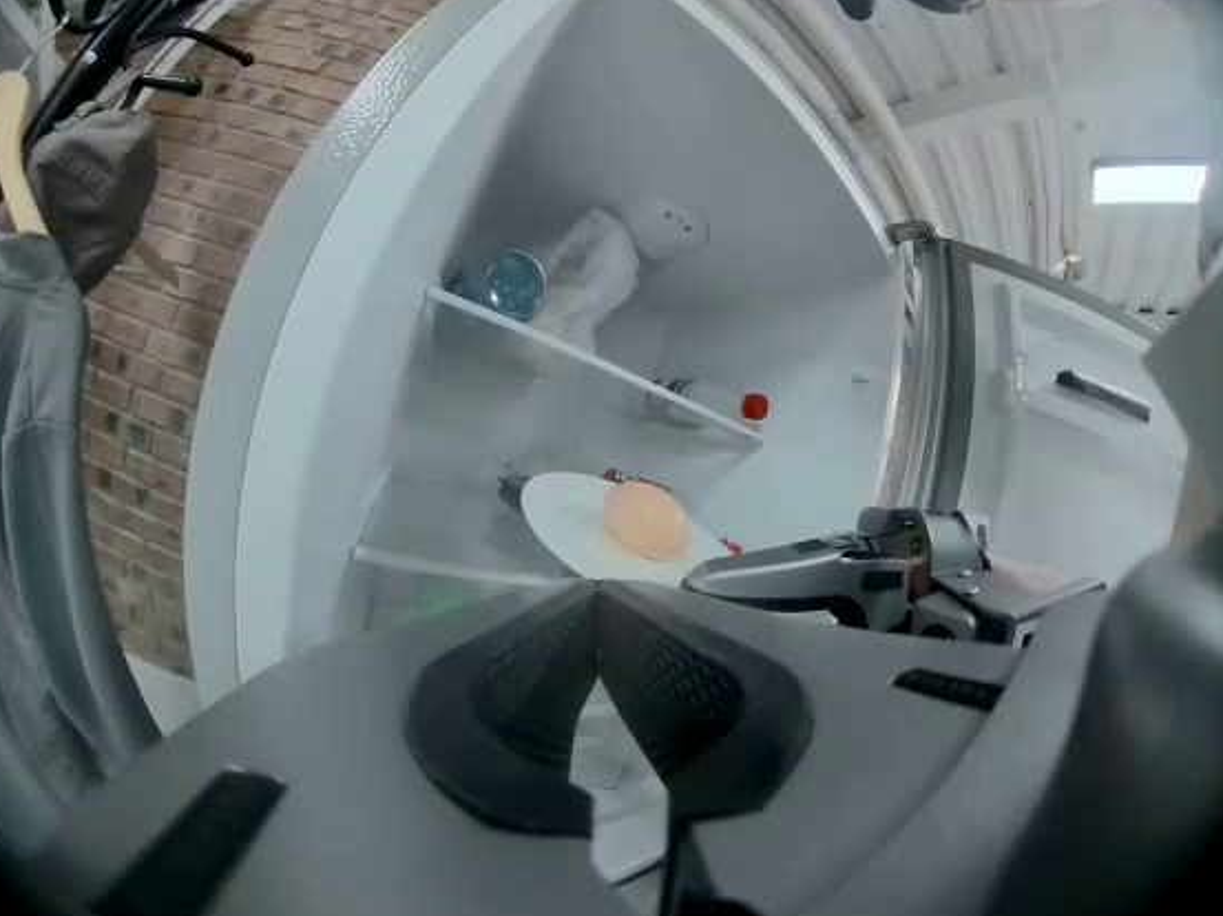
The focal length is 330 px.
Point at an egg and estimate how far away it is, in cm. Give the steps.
Pixel: (646, 518)
Opposite edges: (602, 521), (686, 521)
Apparent span = 686 - 602 = 84 px
Physical span: about 4.9 cm
Distance = focal length * physical span / apparent span = 330 * 4.9 / 84 = 19.3 cm
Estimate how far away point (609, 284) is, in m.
0.382
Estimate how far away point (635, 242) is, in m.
0.398
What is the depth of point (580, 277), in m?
0.375
